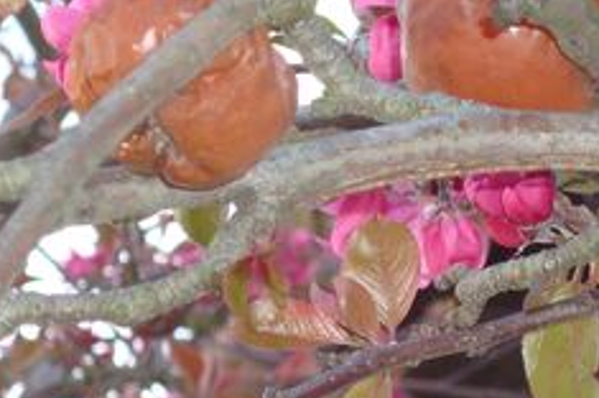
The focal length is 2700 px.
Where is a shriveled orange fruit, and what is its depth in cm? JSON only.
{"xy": [200, 108], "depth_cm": 42.5}
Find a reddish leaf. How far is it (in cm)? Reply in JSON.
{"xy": [383, 266], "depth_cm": 53.6}
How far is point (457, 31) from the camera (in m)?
0.468
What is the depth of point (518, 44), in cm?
46.4
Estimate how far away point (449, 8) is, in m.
0.468
